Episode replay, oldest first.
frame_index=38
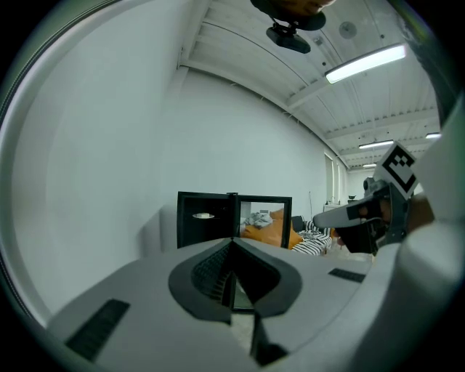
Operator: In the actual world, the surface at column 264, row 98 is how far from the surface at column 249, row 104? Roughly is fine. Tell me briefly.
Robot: 49 cm
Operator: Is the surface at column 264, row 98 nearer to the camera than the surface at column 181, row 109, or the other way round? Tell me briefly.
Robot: The surface at column 181, row 109, I think.
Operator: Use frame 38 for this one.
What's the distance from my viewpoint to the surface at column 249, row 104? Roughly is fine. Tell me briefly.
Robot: 153 cm, roughly.
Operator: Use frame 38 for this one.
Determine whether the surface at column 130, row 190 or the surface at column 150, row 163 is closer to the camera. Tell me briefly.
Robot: The surface at column 130, row 190 is closer.
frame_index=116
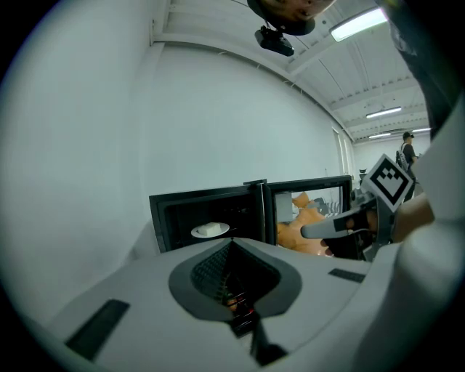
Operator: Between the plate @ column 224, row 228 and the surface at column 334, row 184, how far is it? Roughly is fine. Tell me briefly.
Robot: Best guess: 47 cm.
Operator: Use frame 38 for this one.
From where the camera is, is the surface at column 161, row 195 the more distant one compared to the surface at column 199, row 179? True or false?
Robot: false
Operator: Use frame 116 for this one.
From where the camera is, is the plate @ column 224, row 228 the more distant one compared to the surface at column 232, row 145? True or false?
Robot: false
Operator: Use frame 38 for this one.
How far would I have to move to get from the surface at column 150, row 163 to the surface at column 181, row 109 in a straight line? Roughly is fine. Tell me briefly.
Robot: ~72 cm
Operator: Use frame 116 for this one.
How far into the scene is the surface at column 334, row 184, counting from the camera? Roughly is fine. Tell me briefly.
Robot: The surface at column 334, row 184 sits about 34 cm away.
